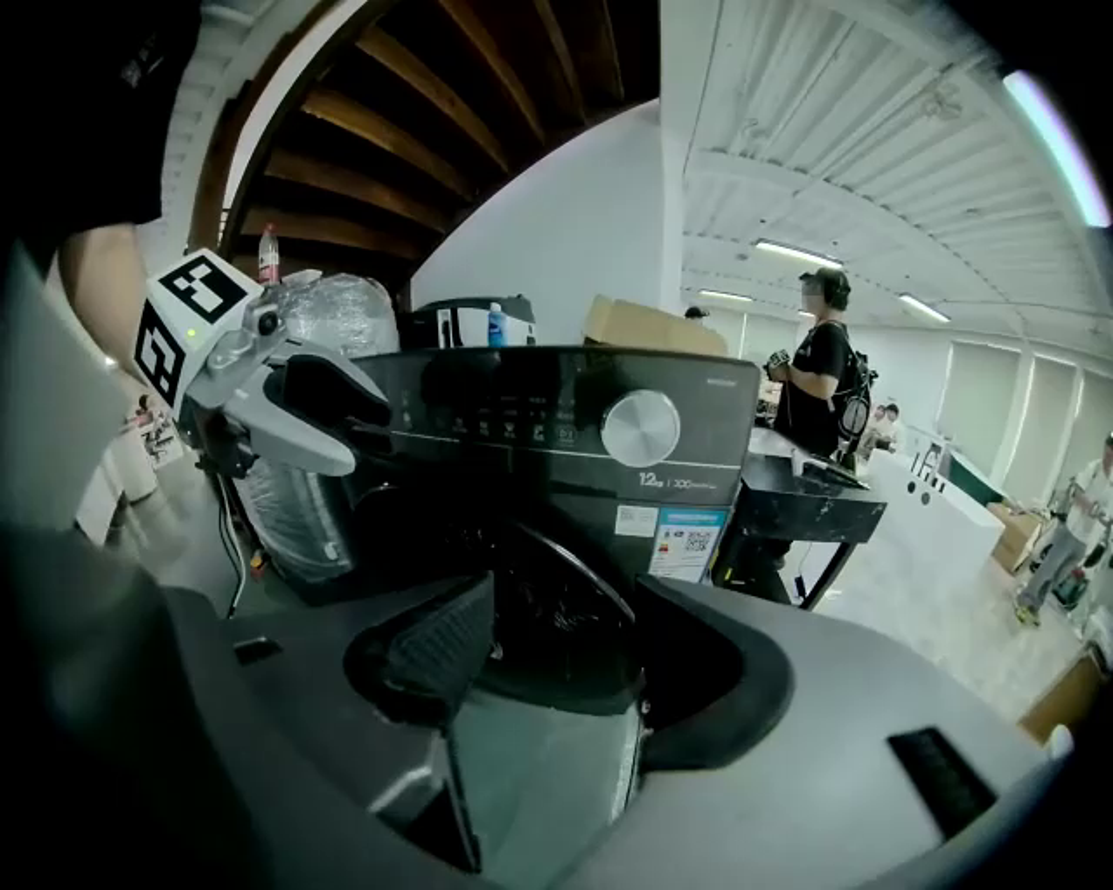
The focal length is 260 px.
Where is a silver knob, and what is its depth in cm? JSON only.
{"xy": [639, 428], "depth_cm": 20.6}
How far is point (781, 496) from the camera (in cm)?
55.7
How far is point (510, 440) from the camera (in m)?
0.25
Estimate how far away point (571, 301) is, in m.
1.48
